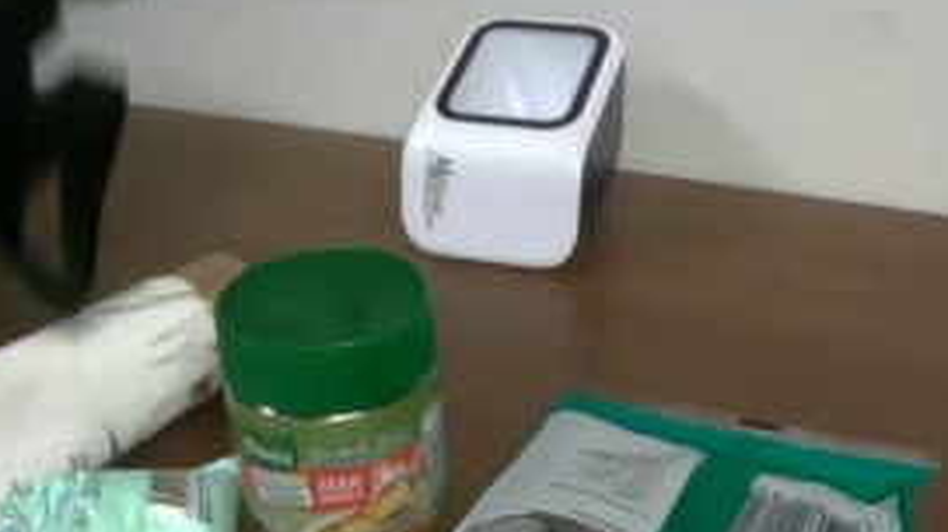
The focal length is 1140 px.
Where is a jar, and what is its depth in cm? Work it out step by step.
Position in the image: (323, 309)
Edges: (233, 422), (437, 393)
Span in the image = sqrt((437 - 233)^2 + (422 - 393)^2) = 206 px
Real span ≈ 6.1 cm
Distance = focal length * real span / span in the image = 1140 * 6.1 / 206 = 33.8 cm
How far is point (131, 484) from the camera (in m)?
0.34
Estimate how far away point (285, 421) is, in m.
0.33
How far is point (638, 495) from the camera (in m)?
0.37
